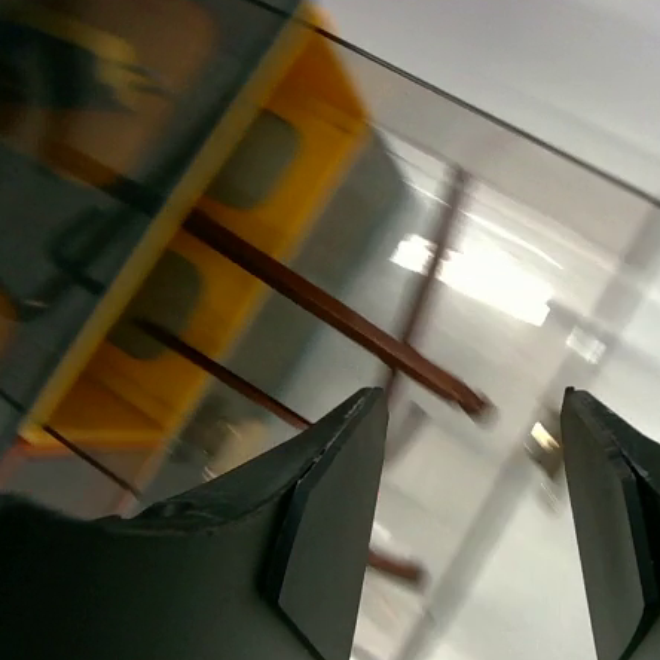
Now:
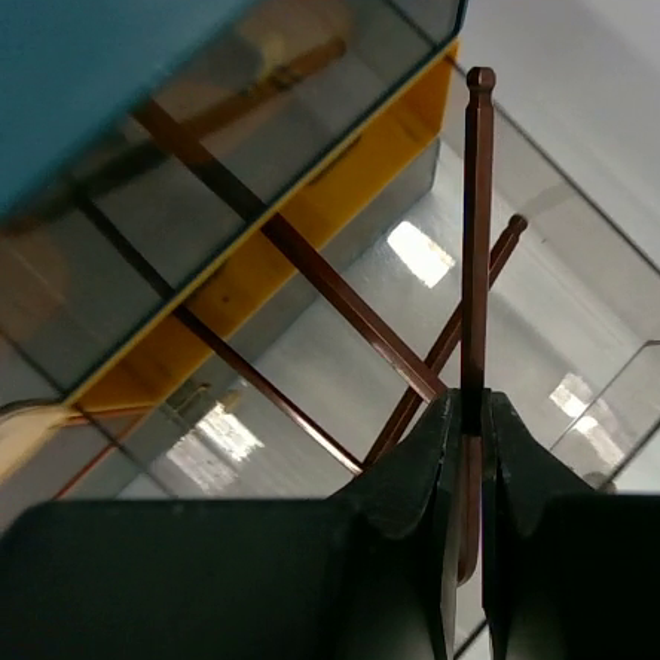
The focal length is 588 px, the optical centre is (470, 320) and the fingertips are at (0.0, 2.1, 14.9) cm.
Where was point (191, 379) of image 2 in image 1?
[202, 413]
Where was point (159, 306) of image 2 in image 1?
[93, 307]
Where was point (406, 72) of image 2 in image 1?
[260, 43]
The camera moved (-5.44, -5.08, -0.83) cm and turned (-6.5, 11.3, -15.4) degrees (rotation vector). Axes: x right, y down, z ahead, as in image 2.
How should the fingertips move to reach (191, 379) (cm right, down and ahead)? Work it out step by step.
In image 1: (202, 413)
Lens distortion: small
Corrected for the turn = (202, 413) rotated by (6.5, -11.3, 15.4) degrees = (41, 254)
Parallax in x = 41 - 191 = -150 px
Pixels from centre = 41 - 470 = -429 px
Depth = (focal length * move right - pixels from centre * move ahead) / parallax = (588 * (-5.44) - (-429) * (-0.83)) / (-150) = (-3198.72 - 356.07) / (-150) = -3554.79 / (-150) = 23.7 cm
Right of the camera ≈ -11.4 cm
Down from the camera ≈ 2.4 cm
Offset = (right, down, depth) - fingertips = (-11.4, 2.4, 23.7) - (0.0, 2.1, 14.9) = (-11.4, 0.3, 8.8) cm
Between the fingers? no
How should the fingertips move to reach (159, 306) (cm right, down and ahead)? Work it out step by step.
In image 1: (93, 307)
Lens distortion: small
Corrected for the turn = (93, 307) rotated by (6.5, -11.3, 15.4) degrees = (-75, 96)
Parallax in x = -75 - 159 = -234 px
Pixels from centre = -75 - 470 = -545 px
Depth = (focal length * move right - pixels from centre * move ahead) / parallax = (588 * (-5.44) - (-545) * (-0.83)) / (-234) = (-3198.72 - 452.35) / (-234) = -3651.07 / (-234) = 15.6 cm
Right of the camera = (x - centre x) * depth / focal length = (159 - 470) * 15.6 / 588 = -8.3 cm
Down from the camera = (y - centre y) * depth / focal length = (306 - 320) * 15.6 / 588 = -0.4 cm
Offset = (right, down, depth) - fingertips = (-8.3, -0.4, 15.6) - (0.0, 2.1, 14.9) = (-8.3, -2.5, 0.7) cm
Between the fingers? no
